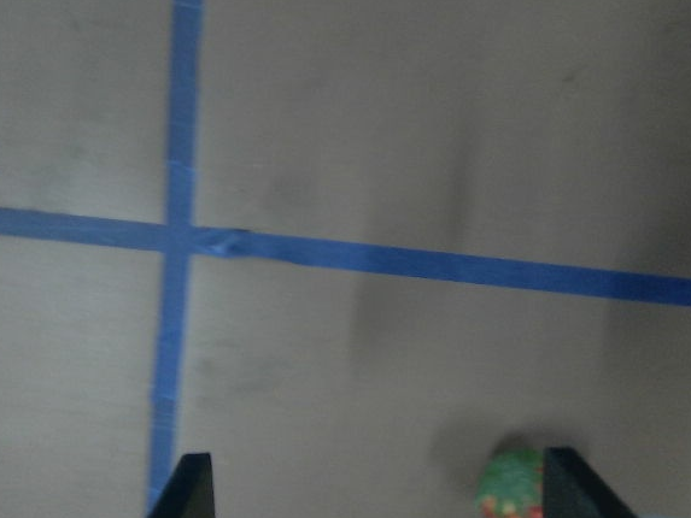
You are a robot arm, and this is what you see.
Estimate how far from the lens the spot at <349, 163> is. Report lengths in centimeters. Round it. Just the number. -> 19
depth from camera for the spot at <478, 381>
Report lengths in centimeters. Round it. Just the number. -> 21
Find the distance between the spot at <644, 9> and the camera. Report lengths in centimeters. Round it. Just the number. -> 18
